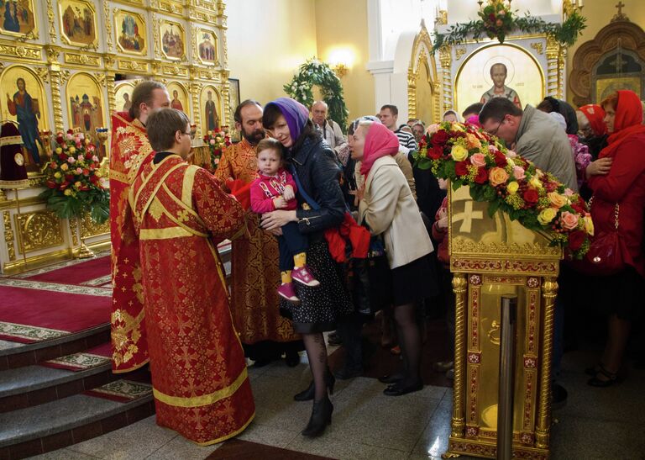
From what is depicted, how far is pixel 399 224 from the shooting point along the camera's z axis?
3.61 m

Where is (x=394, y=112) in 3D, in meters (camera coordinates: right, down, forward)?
(0.76, -1.25, 6.16)

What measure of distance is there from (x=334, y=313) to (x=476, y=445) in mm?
1038

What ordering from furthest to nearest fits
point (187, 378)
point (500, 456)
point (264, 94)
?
point (264, 94) → point (187, 378) → point (500, 456)

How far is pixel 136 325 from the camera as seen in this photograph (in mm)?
3910

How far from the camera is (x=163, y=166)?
10.5 ft

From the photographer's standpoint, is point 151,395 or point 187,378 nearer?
point 187,378

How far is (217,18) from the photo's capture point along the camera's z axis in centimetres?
979

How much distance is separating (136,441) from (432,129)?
252cm

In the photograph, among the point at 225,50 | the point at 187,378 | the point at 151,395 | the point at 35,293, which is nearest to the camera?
the point at 187,378

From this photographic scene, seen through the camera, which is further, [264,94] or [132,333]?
[264,94]

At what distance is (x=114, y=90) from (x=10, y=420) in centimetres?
528

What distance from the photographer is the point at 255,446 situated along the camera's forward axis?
3.32 meters

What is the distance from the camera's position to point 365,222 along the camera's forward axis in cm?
361

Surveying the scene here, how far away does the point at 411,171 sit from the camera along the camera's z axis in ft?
15.6

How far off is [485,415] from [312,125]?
185 cm

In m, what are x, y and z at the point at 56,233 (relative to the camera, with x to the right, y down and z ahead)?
(-3.22, 0.04, 7.02)

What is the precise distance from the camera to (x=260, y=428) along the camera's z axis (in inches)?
139

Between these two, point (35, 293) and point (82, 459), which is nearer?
point (82, 459)

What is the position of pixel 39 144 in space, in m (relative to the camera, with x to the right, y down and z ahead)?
(-3.29, -1.00, 6.75)

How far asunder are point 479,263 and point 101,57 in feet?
21.1

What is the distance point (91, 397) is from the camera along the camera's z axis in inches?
152

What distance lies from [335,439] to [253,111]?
2.30 m
